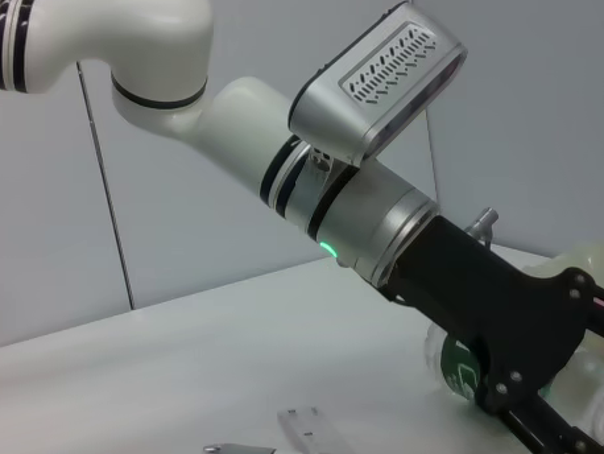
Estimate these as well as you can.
Weighing the spot at x=99, y=265 against the spot at x=595, y=294 for camera distance, the nearer is the spot at x=595, y=294.
Measured in 3D, the distance from the spot at x=595, y=294 to the spot at x=203, y=170 is 22.5 inches.
Relative to the camera, the spot at x=247, y=329 sits at a depth of 30.6 inches.
Along the camera's viewing axis, the spot at x=41, y=429 is 24.5 inches out.
As far as I can tell, the spot at x=276, y=156 is 16.9 inches from the camera.
The distance between the lens and the spot at x=203, y=170 is 36.0 inches.
The depth of the spot at x=455, y=201 is 39.1 inches.
The Euclidean distance from the spot at x=247, y=329 to the spot at x=455, y=201 measures 13.8 inches.
